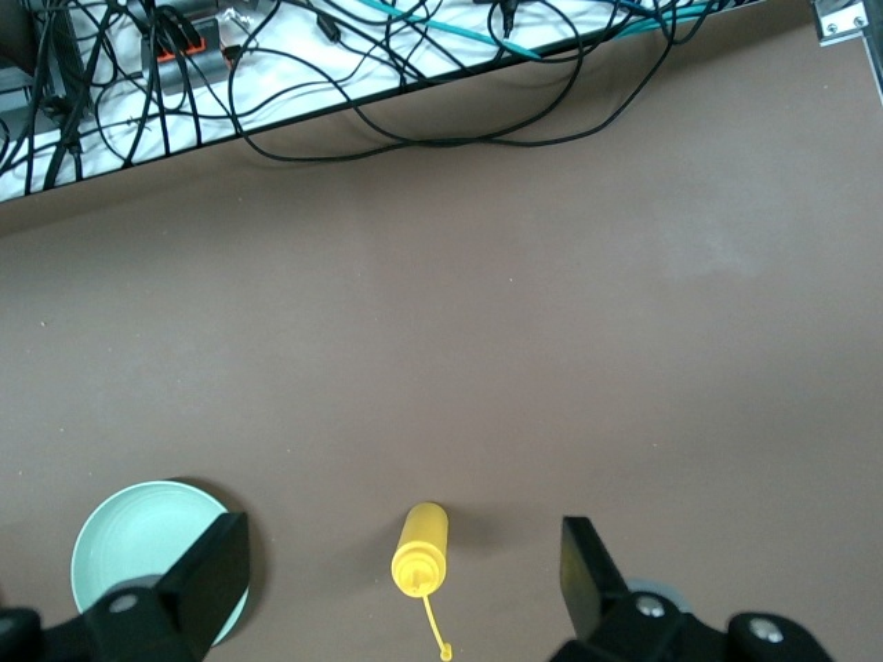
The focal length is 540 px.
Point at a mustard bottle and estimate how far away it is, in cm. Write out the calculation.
Position in the image: (421, 548)
Endpoints: (395, 582), (443, 581)
Span in the image = sqrt((443 - 395)**2 + (582 - 581)**2) = 48 px
Physical span ~ 4.1 cm
Depth = focal length * physical span / span in the image = 540 * 4.1 / 48 = 46.1 cm
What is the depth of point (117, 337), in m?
0.618
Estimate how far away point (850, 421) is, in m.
0.596
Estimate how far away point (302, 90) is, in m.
0.623
